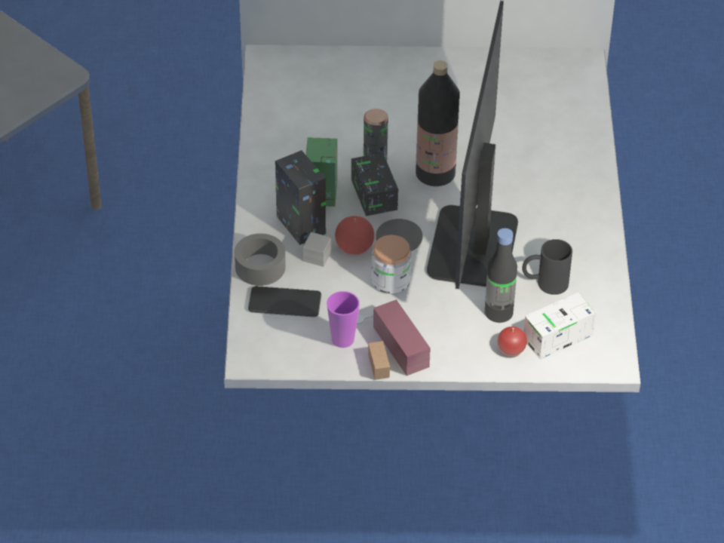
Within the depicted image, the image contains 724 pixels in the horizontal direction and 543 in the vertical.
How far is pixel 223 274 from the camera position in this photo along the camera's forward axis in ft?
18.650

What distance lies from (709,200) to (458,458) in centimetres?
112.7

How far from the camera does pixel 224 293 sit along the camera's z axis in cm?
563.9

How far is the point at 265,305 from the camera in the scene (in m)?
4.512

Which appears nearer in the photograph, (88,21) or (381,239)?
(381,239)

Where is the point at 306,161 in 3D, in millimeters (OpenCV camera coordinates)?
(-116, -230, 4579)

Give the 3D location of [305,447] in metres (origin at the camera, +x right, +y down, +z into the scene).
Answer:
(-0.137, 0.425, 5.294)

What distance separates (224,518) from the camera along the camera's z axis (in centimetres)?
514.6

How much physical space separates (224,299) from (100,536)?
0.793m

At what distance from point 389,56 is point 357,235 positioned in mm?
649

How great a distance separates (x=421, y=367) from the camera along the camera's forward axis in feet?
14.437

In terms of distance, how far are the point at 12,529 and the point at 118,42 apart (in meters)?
1.738

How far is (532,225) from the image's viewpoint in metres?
4.689

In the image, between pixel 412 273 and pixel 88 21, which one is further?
pixel 88 21

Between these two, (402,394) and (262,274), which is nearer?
(262,274)

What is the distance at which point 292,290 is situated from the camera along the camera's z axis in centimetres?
454.2

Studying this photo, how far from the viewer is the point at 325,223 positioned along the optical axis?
4.642 m
